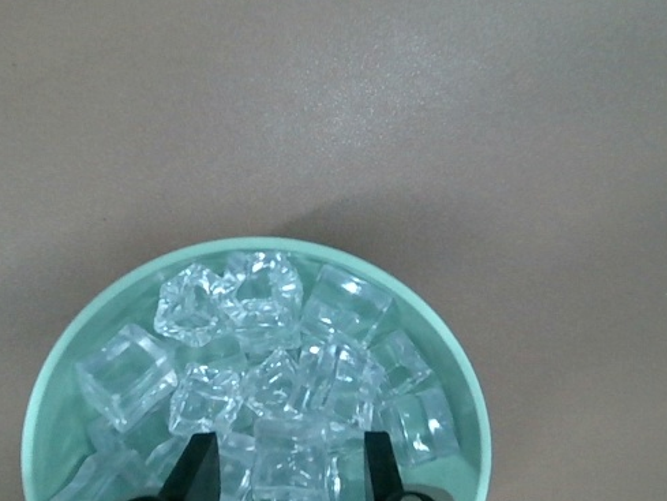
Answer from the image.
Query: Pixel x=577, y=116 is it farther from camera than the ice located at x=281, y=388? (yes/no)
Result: yes
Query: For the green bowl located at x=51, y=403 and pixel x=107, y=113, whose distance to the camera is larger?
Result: pixel x=107, y=113
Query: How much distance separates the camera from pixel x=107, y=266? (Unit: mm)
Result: roughly 191 mm
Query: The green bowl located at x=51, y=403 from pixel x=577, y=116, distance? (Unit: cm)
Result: roughly 20.1 cm
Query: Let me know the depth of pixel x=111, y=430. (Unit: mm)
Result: roughly 164 mm
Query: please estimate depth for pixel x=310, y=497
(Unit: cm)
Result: roughly 16.9 cm
